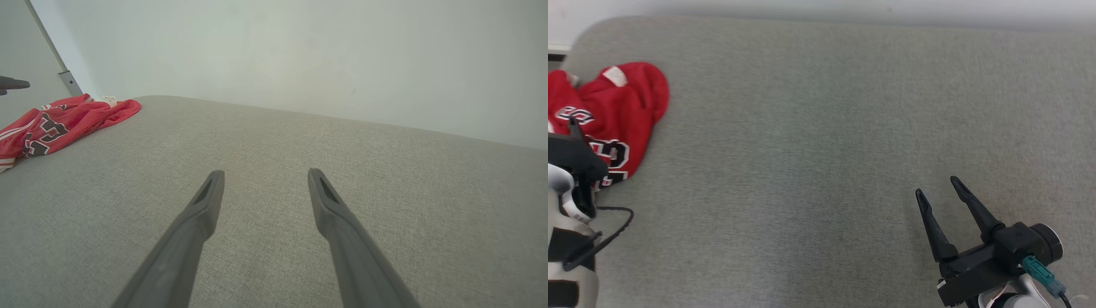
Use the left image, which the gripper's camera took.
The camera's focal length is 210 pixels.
Camera-to-white wall near (300, 51) range? Roughly is fine.
489 mm
Taking depth into account, what's the distance between the spot at pixel (206, 110) and the garment near (64, 122)? Roughly is fine.
254 mm
Depth-wise, the spot at pixel (181, 175) or the garment near (64, 122): which comes first?
The spot at pixel (181, 175)
At what distance from the camera does the spot at pixel (414, 111) appear? Roughly is fine.
451 mm
Taking the spot at pixel (42, 198) as the closer one, how much farther is the spot at pixel (167, 100)? Roughly is fine.
247 mm
